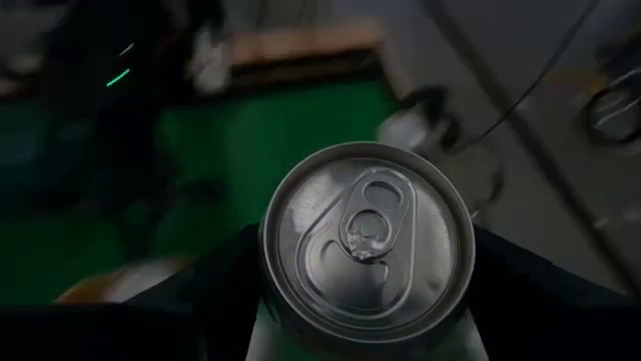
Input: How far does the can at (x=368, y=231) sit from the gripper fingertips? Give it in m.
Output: 0.024 m.
